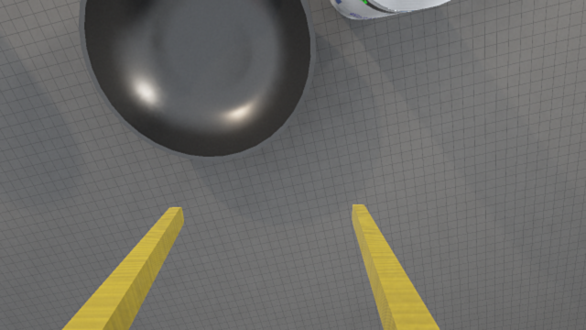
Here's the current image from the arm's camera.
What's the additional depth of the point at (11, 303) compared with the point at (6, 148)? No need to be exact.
0.06 m.
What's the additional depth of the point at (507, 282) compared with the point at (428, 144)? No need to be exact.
0.05 m.
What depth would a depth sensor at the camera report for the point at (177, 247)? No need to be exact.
0.28 m.
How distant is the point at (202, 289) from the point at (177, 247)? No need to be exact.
0.05 m.
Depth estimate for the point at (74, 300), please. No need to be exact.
0.30 m.
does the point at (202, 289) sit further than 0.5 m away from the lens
No.
